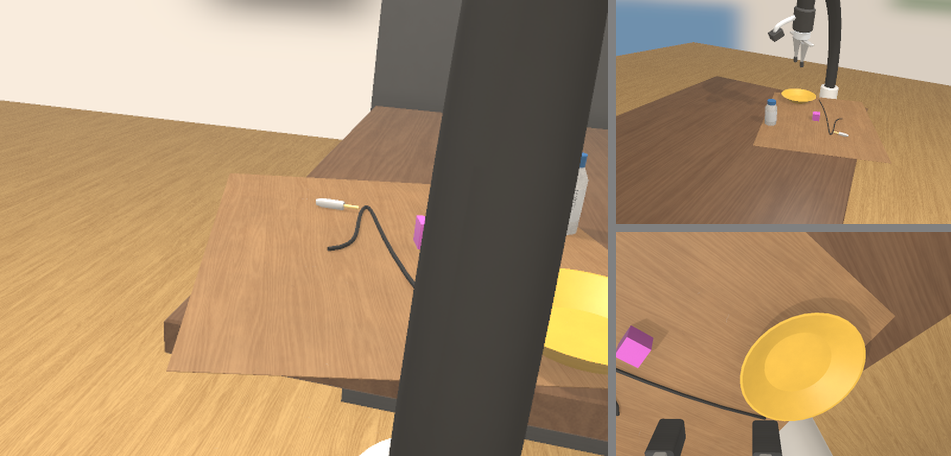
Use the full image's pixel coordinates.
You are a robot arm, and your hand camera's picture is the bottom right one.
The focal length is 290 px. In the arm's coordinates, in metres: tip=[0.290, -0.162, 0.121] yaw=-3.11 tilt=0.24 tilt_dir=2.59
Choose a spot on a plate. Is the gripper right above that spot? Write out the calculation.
Plate: pixel (802, 367)
Where the gripper would land: (698, 285)
Gap right in the picture: about 0.123 m
Gap up in the picture: about -0.113 m
Picture right, in the arm's axes = (cos(yaw), sin(yaw)) = (cos(-3.11), sin(-3.11)) = (-1.000, -0.032)
Picture up, in the arm's axes = (-sin(yaw), cos(yaw)) = (0.032, -1.000)
Move = gap right * picture right + gap up * picture up = 0.123 * (-1.000, -0.032) + (-0.113) * (0.032, -1.000) = (-0.127, 0.109) m
Target = tip + move = (0.290, -0.162) + (-0.127, 0.109) = (0.163, -0.053) m
Distance to move = sqrt((-0.127)^2 + 0.109^2) = 0.167 m
Lined up (within 0.02 m)? 0.167 >= 0.02, so no
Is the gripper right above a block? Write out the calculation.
Block: pixel (634, 347)
Where the gripper would land: (698, 285)
Gap right in the picture: about -0.069 m
Gap up in the picture: about -0.050 m
Picture right, in the arm's axes = (cos(yaw), sin(yaw)) = (cos(-3.11), sin(-3.11)) = (-1.000, -0.032)
Picture up, in the arm's axes = (-sin(yaw), cos(yaw)) = (0.032, -1.000)
Move = gap right * picture right + gap up * picture up = -0.069 * (-1.000, -0.032) + (-0.050) * (0.032, -1.000) = (0.067, 0.052) m
Target = tip + move = (0.290, -0.162) + (0.067, 0.052) = (0.357, -0.110) m
Distance to move = sqrt(0.067^2 + 0.052^2) = 0.085 m
Lined up (within 0.02 m)? 0.085 >= 0.02, so no
